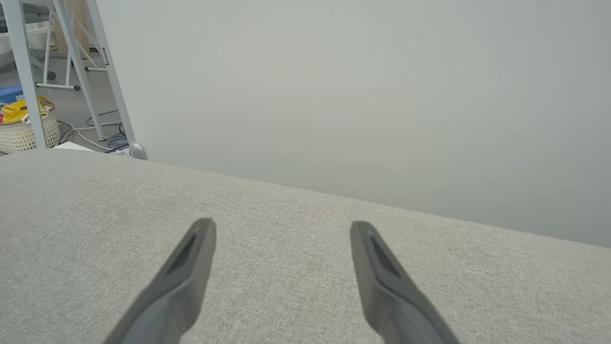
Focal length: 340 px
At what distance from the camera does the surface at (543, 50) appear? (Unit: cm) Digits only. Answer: 43.9
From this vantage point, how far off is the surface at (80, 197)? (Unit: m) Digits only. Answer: 0.364
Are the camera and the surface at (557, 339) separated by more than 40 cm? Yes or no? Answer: No.
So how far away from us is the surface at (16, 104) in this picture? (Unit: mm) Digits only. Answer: 1288
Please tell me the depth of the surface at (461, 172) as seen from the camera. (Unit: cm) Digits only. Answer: 54.4
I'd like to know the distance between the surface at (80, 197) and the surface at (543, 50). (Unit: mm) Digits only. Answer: 572
